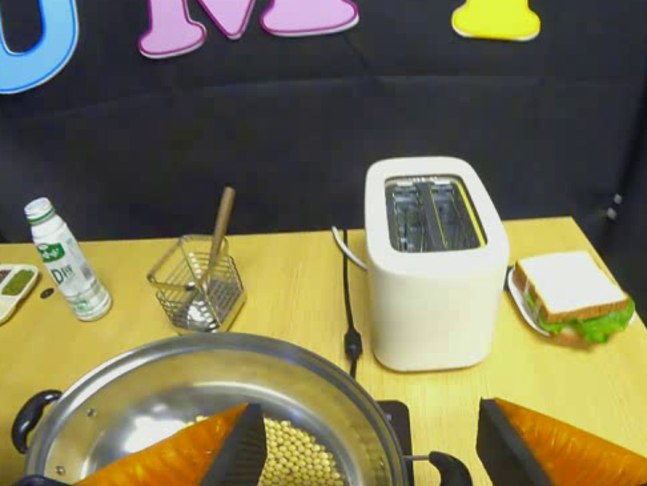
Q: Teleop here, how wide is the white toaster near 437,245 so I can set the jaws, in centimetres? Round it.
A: roughly 12 centimetres
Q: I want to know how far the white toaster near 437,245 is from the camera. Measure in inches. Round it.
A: Roughly 15 inches.
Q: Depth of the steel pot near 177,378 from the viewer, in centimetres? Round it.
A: About 31 centimetres.
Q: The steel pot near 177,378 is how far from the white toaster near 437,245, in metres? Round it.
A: Close to 0.26 metres.
